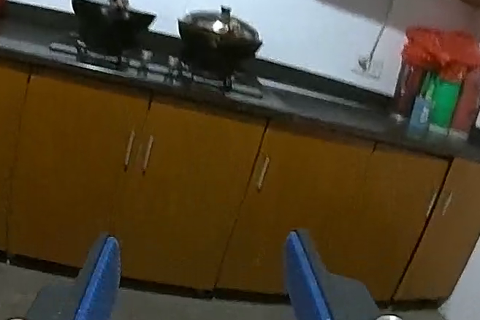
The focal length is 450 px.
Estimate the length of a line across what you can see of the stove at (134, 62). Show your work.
Real size ~ 79.5 cm
Edges: (50, 45), (262, 89)
Apparent size = sqrt((262 - 50)**2 + (89 - 45)**2) = 217 px
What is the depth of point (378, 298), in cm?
173.9
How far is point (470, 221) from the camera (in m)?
1.71
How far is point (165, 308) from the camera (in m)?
1.51
